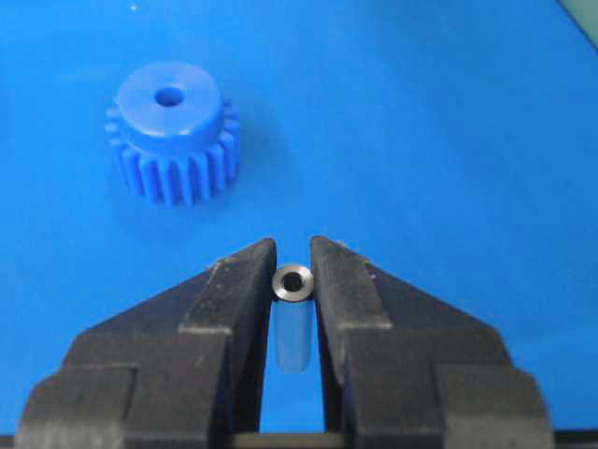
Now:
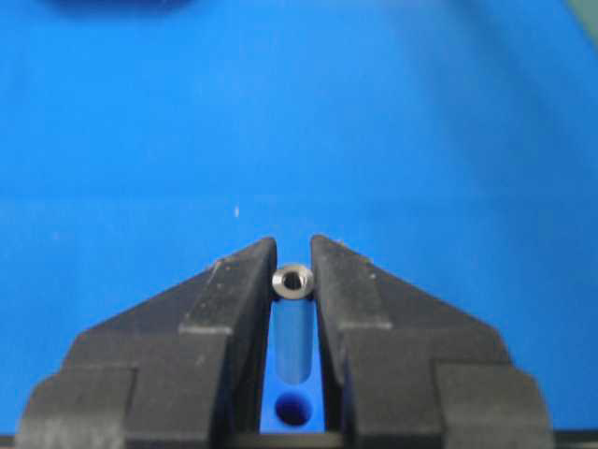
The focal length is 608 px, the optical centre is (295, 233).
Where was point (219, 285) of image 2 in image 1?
on the gripper
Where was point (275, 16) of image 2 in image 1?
out of view
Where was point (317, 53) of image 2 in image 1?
out of view
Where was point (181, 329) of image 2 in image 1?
on the gripper
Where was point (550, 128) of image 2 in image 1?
out of view
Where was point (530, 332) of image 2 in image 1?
[373, 76]
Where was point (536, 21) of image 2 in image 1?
out of view
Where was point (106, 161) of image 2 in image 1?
out of view
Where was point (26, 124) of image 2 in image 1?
out of view
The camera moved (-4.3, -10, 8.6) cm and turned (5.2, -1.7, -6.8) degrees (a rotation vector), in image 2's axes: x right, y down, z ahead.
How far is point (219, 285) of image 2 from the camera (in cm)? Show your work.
Same point in image 1: it moves with the camera, so can't triangulate
Depth ≈ 11.7 cm
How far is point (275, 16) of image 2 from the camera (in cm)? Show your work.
Same point in image 1: out of view, so can't triangulate
Depth ≈ 42.4 cm
